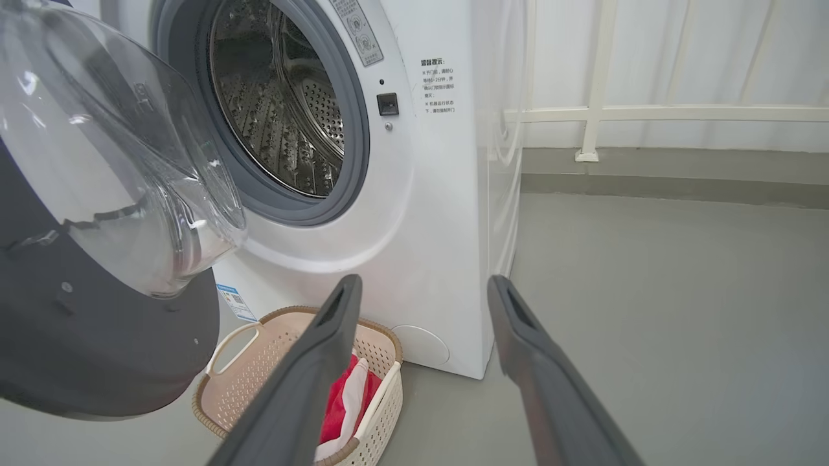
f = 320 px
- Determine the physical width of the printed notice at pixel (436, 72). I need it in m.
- The width of the printed notice at pixel (436, 72) is 0.033 metres.
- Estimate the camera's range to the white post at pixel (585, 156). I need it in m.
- The white post at pixel (585, 156) sits 1.079 metres from the camera.
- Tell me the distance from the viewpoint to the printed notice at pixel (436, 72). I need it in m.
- From the lens, the printed notice at pixel (436, 72) is about 0.298 metres away.
